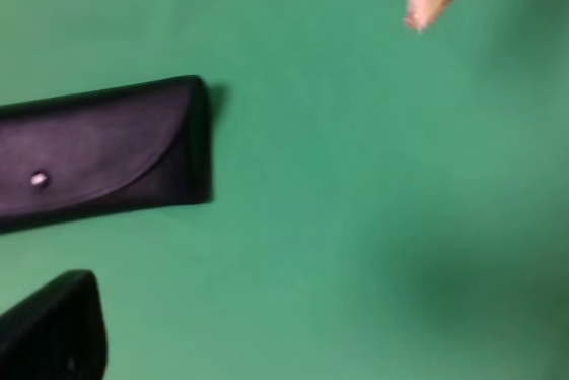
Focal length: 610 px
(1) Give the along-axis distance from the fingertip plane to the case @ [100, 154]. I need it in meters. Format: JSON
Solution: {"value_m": 0.132}
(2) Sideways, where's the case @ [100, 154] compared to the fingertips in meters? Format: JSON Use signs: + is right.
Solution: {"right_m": -0.097}
